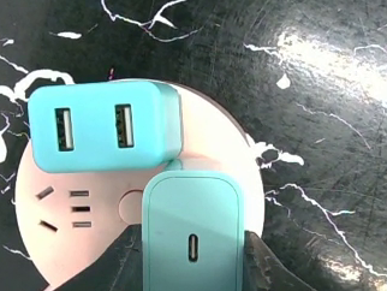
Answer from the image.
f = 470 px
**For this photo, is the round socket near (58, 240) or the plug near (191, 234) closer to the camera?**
plug

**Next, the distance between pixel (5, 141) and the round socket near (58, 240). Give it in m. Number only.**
0.059

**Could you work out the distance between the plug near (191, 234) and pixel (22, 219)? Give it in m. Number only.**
0.095

